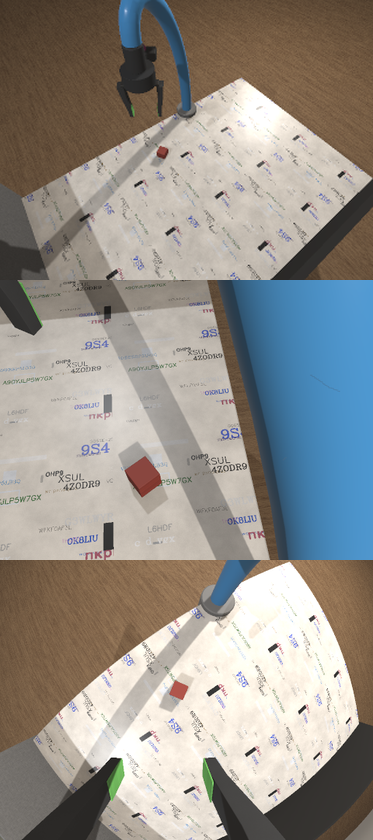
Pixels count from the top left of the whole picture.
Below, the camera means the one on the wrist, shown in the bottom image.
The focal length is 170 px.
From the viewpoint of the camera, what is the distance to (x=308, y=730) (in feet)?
1.551

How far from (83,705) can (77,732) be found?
0.087 metres

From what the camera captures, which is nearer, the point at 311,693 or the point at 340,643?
the point at 311,693

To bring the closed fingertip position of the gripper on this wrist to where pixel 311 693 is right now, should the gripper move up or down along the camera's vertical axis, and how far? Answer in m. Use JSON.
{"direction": "up", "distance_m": 0.079}

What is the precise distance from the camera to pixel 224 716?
446 mm

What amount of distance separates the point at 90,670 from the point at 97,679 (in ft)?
2.416

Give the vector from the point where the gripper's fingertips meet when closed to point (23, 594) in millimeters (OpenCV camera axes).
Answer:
(-1432, -1031, 720)

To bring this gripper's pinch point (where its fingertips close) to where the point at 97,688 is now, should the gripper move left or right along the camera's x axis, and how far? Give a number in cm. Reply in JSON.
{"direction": "left", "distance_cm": 21.4}

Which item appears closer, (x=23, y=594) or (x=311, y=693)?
(x=311, y=693)

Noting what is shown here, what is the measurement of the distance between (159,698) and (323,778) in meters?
0.646

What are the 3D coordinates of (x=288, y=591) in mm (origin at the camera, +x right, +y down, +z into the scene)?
(328, -337, 408)

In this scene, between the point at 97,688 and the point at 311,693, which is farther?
the point at 311,693

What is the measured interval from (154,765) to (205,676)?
0.273 m

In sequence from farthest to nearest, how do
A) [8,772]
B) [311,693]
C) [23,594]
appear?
1. [23,594]
2. [311,693]
3. [8,772]

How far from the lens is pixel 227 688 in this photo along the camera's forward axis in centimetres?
43.6

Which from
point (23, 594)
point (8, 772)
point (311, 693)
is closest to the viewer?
point (8, 772)

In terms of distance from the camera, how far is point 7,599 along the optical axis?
0.836 m

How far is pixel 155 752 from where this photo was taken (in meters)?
0.448

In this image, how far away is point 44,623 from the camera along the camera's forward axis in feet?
3.057

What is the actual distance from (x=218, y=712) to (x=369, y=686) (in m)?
2.147

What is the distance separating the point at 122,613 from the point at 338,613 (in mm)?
1881

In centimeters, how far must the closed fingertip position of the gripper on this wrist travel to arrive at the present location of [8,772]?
50.3

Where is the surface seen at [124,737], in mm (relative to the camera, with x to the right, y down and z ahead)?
(-165, 102, 438)

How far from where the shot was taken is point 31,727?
103.4 cm

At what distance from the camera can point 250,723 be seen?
45.3 cm

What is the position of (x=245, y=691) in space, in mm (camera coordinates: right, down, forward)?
(155, -21, 441)

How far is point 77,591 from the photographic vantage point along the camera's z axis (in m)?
0.922
